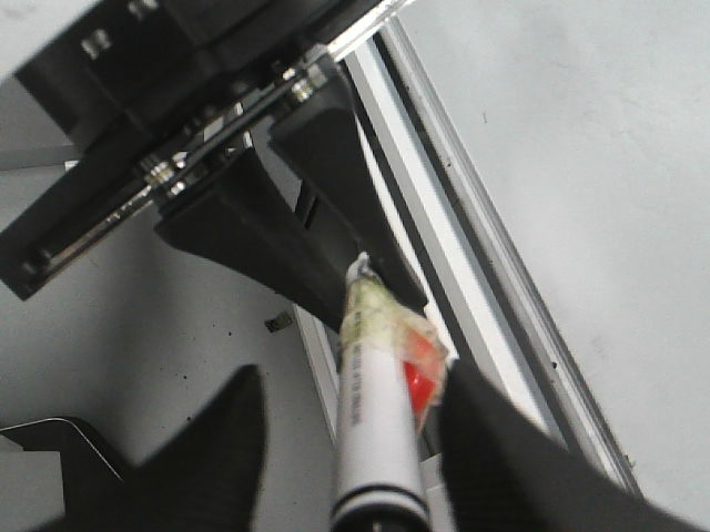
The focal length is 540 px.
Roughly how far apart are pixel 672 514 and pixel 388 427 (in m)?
0.04

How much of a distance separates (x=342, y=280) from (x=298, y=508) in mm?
925

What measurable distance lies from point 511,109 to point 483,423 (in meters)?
0.20

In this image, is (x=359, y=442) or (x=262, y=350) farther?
(x=262, y=350)

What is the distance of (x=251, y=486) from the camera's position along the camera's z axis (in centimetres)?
11.1

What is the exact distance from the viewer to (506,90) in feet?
0.87

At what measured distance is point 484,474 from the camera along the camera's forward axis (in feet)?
0.32

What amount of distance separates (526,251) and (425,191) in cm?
10.2

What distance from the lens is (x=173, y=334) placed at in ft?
3.55

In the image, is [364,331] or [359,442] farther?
[364,331]

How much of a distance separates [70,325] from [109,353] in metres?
0.09

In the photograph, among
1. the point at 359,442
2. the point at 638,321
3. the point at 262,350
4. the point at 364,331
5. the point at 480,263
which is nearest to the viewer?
the point at 359,442

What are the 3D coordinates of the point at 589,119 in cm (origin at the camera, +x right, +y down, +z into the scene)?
(9.3, -5.5, 22.2)

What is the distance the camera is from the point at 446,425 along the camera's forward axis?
118mm

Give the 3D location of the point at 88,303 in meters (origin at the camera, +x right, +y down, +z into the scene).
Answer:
(-0.527, 0.094, 1.063)

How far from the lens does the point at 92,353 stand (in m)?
1.01

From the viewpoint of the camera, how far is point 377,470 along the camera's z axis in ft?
0.28

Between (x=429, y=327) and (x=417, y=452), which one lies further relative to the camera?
(x=429, y=327)

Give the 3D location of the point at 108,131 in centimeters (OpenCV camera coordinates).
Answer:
(-5.9, -2.9, 12.8)

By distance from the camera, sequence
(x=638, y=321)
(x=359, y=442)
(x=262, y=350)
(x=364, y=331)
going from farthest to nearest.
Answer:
(x=262, y=350) → (x=638, y=321) → (x=364, y=331) → (x=359, y=442)

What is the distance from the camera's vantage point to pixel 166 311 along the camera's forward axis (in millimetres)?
1103

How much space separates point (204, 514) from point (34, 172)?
4.210ft

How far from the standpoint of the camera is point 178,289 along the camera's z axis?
1.14m
